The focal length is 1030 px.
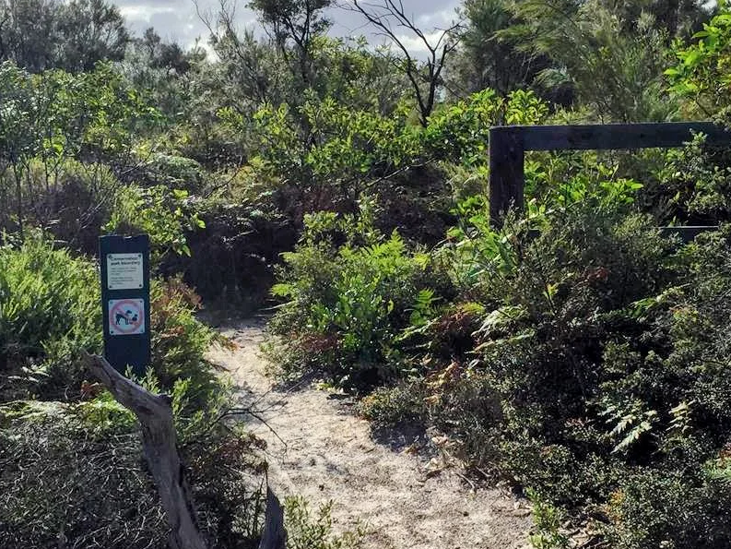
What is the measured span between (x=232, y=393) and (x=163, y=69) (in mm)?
22629

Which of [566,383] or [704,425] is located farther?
[566,383]

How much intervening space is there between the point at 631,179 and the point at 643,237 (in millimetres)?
1761

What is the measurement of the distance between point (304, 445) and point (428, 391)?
40.5 inches

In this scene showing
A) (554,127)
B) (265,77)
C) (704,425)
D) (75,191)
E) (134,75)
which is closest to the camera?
(704,425)

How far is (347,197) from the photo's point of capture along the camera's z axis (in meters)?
12.5

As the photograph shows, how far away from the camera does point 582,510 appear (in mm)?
5457

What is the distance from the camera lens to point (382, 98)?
1674 cm

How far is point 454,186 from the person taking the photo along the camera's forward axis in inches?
442

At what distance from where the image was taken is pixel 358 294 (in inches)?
354

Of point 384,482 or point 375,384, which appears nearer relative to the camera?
point 384,482

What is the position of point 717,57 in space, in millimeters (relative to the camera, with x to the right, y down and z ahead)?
(2532, -1551, 7575)

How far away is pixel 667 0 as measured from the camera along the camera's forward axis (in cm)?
1840

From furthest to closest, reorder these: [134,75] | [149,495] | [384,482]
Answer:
1. [134,75]
2. [384,482]
3. [149,495]

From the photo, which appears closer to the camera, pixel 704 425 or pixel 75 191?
pixel 704 425

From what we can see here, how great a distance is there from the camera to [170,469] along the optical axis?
13.0 feet

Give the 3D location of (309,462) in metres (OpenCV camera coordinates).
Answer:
(-0.38, 1.26, 6.85)

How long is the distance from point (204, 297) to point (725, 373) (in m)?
8.04

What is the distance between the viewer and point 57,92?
11255mm

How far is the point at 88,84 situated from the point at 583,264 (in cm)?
755

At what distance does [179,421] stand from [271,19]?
14674 mm

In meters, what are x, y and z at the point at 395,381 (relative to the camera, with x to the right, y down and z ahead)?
(0.24, 0.85, 8.13)

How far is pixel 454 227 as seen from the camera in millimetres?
10261
